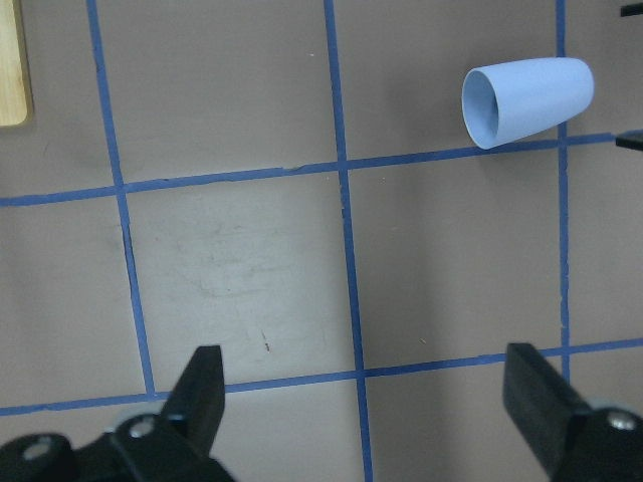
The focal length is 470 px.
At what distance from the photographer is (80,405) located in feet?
1.780

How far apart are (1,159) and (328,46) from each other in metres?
0.367

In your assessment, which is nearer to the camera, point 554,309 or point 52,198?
point 52,198

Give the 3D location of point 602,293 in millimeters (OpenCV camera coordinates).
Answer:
(314, 63, 540)

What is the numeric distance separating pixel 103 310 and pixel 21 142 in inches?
7.88

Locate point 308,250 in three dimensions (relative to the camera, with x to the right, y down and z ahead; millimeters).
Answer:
(-23, 12, 523)

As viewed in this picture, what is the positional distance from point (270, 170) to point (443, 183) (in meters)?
0.190

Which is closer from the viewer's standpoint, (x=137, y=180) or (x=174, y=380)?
(x=137, y=180)

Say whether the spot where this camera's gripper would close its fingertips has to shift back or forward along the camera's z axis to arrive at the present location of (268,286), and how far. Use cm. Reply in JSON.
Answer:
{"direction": "forward", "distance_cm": 36.9}

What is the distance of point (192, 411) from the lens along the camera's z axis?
4.47 inches

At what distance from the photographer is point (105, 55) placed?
0.487 m

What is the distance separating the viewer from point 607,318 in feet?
1.788

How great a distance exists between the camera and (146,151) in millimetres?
502

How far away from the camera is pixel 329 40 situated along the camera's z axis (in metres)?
0.491

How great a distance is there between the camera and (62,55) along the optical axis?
485 mm

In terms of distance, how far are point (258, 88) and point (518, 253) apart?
33.9 centimetres

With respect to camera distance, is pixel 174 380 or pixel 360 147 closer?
pixel 360 147

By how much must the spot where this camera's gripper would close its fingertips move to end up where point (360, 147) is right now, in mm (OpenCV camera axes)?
(21, -139, 349)

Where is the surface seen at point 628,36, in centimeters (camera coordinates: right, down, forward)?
(32.1, -21.8, 50.1)

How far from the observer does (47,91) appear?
19.29 inches

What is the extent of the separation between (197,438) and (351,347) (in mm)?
436

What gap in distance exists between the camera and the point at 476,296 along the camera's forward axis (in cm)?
53.6

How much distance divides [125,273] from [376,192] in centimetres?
29.2

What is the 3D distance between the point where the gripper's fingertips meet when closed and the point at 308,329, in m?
0.384

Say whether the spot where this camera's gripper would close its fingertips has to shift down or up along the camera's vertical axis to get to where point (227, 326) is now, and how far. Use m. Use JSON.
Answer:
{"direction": "down", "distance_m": 0.061}
